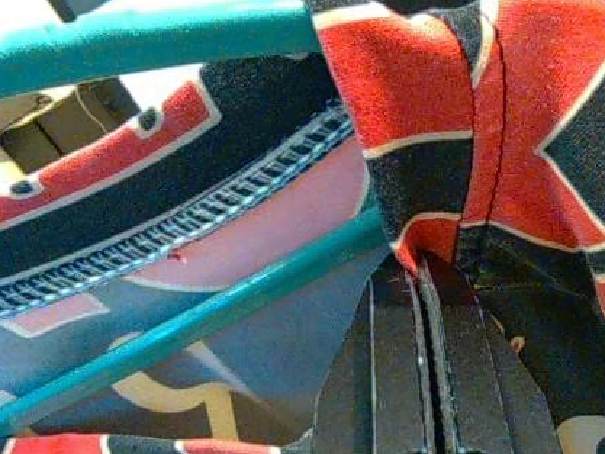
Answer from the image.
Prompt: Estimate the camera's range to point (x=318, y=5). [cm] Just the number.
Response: 7.4

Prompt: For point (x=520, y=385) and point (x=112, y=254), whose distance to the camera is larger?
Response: point (x=112, y=254)

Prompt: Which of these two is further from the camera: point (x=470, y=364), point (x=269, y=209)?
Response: point (x=269, y=209)

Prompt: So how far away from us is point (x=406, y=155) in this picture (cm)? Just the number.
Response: 8.5

